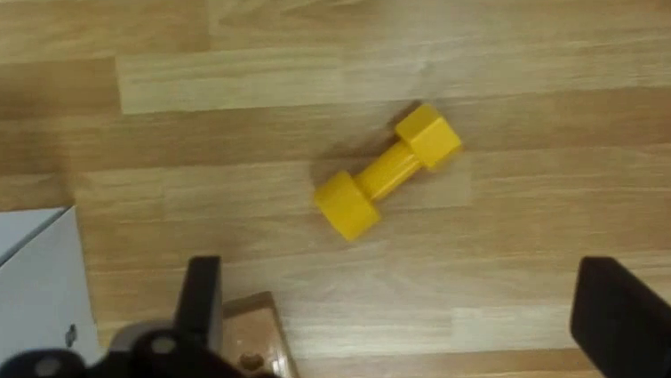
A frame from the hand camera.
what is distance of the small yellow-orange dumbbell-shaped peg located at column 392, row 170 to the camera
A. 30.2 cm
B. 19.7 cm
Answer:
A
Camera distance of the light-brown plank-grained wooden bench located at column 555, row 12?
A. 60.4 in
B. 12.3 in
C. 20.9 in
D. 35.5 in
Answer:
B
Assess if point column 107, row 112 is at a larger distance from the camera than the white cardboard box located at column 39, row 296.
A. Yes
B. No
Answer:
A
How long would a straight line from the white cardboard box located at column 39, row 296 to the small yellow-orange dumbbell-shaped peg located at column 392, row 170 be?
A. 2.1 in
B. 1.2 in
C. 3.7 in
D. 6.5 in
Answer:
D
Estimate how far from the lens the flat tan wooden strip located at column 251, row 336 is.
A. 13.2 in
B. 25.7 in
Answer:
A
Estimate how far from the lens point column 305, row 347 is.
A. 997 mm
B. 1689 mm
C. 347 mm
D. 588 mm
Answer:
C
